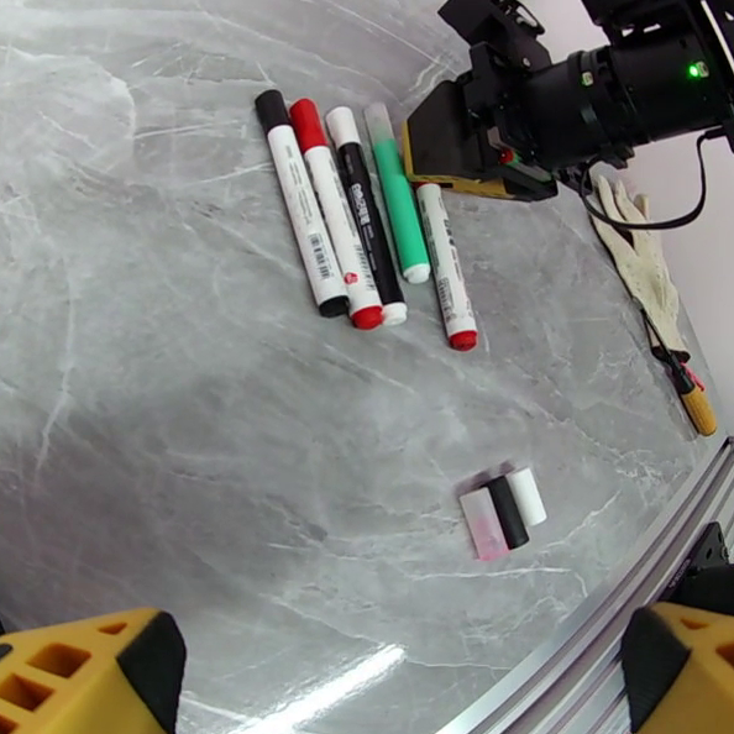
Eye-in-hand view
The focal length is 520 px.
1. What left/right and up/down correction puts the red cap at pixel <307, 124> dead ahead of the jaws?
left 0.058 metres, up 0.097 metres
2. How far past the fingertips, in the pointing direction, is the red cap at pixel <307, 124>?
0.244 metres
